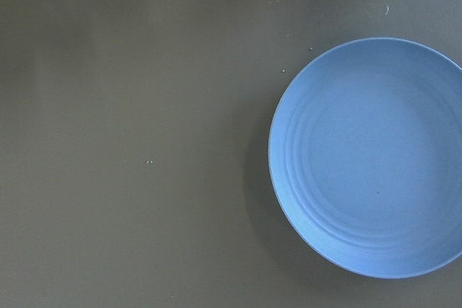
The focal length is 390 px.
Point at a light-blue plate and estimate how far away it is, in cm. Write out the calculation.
Position in the image: (375, 159)
Endpoints: (367, 38), (367, 275)
Size in the image = 275 − 38 = 237 px
True size ≈ 22.5 cm
Depth = focal length × true size / size in the image = 390 × 22.5 / 237 = 37.0 cm
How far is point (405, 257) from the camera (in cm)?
37.2
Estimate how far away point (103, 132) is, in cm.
39.0
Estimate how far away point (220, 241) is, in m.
0.38
